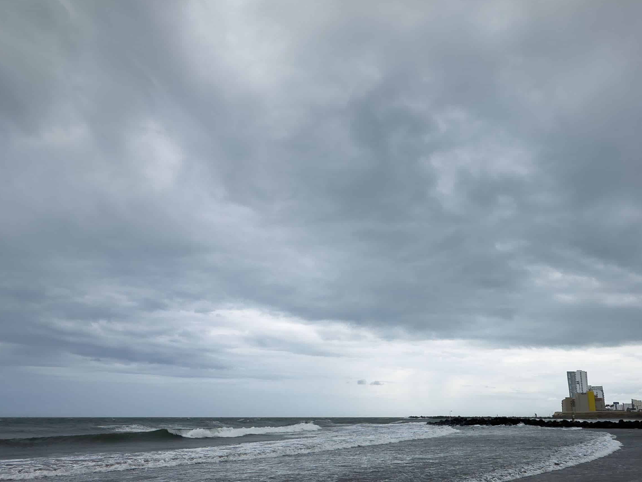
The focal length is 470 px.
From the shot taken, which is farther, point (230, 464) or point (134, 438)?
point (134, 438)

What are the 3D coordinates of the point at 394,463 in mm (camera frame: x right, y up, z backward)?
(3330, -9996, -19764)

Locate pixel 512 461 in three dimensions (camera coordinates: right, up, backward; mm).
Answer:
(8601, -10006, -19078)

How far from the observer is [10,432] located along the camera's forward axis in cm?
5483

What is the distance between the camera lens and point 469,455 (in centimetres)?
2266

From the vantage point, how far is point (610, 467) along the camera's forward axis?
52.4ft

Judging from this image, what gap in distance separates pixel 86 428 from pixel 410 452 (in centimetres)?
5473

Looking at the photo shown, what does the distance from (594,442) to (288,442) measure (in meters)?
23.5

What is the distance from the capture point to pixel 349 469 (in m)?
17.8

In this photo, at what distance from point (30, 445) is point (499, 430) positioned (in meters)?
51.4

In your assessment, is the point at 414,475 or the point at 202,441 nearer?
the point at 414,475

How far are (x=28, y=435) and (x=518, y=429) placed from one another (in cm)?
5961

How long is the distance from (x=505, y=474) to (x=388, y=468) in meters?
4.80

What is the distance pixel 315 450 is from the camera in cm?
2822

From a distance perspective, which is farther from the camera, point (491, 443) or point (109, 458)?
point (491, 443)

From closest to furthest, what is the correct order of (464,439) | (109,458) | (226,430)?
(109,458)
(464,439)
(226,430)

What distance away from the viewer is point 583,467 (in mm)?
16272

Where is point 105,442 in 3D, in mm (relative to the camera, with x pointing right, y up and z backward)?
(-17154, -17039, -40873)

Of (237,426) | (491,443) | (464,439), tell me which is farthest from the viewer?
(237,426)

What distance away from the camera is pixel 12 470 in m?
21.4

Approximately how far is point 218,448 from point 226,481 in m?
17.8

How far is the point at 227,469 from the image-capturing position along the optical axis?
19432 millimetres

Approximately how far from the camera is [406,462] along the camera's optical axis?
19744mm
